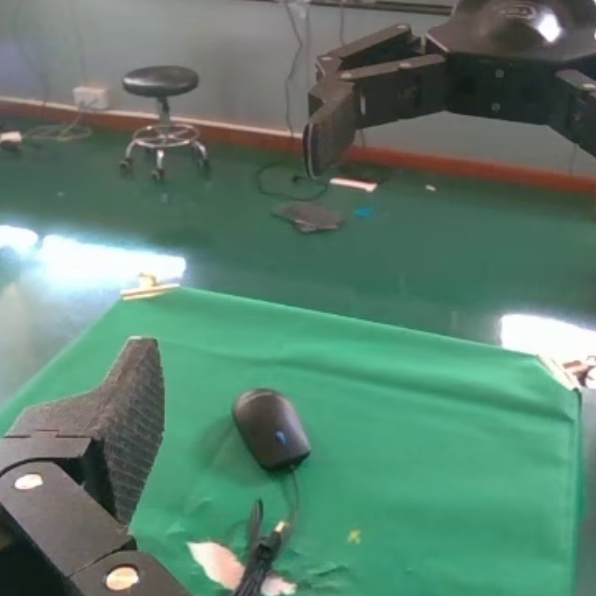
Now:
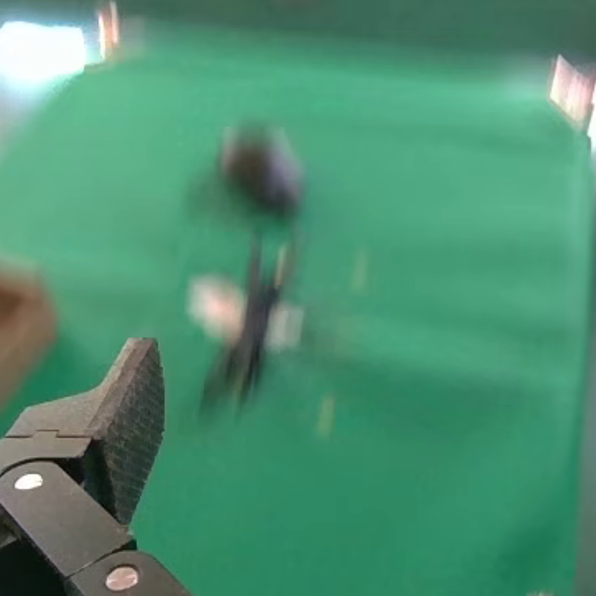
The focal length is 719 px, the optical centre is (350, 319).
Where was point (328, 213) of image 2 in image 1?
[332, 468]
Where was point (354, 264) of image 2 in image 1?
[352, 522]
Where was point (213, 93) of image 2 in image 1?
[237, 344]
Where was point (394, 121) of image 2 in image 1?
[398, 384]
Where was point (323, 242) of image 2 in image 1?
[325, 498]
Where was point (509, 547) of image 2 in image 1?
out of view
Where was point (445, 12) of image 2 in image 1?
[453, 259]
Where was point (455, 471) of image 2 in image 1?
out of view
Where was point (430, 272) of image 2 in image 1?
[423, 536]
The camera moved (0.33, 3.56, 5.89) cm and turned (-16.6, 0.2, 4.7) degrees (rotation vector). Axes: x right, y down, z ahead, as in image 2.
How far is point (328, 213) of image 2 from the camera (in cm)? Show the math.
Match in image 1: (332, 468)
Lens distortion: small
Without the rotation = (332, 468) rotated by (16.6, -0.2, -4.7) degrees = (333, 259)
Disparity in y = 259 - 213 = 46 px
Pixels from centre = 259 - 319 = -60 px
Depth = (focal length * move down - pixels from centre * move ahead) / disparity = (719 * 3.56 - (-60) * 5.89) / 46 = (2559.64 - (-353.4)) / 46 = 2913.04 / 46 = 63.3 cm
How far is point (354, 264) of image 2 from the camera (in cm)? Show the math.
Match in image 1: (352, 522)
Lens distortion: small
Without the rotation = (352, 522) rotated by (16.6, -0.2, -4.7) degrees = (357, 308)
Disparity in y = 308 - 264 = 44 px
Pixels from centre = 308 - 319 = -11 px
Depth = (focal length * move down - pixels from centre * move ahead) / disparity = (719 * 3.56 - (-11) * 5.89) / 44 = (2559.64 - (-64.79)) / 44 = 2624.43 / 44 = 59.6 cm
